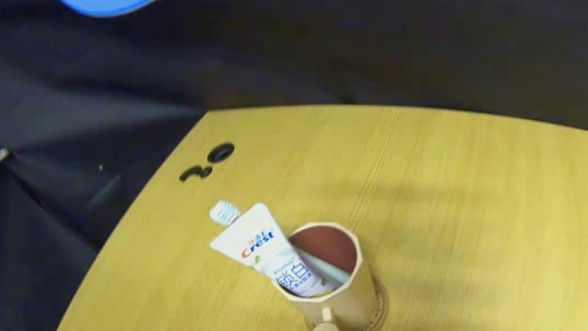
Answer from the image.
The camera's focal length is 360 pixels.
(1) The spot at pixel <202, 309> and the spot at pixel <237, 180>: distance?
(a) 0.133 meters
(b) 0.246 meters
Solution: b
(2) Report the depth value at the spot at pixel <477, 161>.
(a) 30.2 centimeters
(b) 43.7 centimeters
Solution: b
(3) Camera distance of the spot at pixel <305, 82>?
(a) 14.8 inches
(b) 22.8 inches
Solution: b
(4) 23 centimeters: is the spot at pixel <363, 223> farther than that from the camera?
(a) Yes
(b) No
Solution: a
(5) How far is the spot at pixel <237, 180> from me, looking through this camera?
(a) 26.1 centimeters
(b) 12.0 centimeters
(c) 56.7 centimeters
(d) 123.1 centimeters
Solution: c
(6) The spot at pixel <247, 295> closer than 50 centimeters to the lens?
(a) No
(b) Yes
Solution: b
